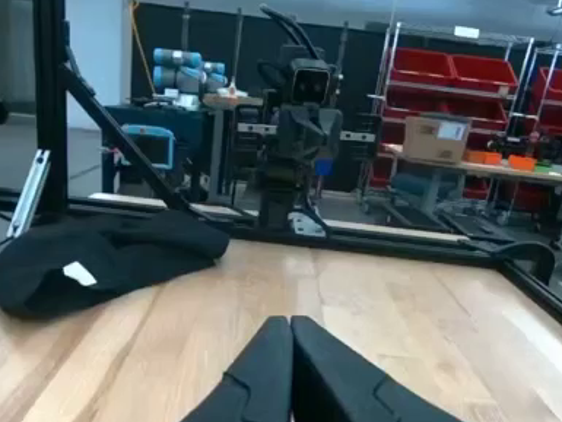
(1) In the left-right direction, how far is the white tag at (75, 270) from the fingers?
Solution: 197mm left
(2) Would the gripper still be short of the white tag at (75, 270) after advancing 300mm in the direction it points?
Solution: Yes
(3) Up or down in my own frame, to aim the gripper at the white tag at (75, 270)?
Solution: Down
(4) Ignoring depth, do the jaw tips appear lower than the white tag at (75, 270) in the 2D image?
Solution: Yes
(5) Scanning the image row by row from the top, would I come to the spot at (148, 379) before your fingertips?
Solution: No
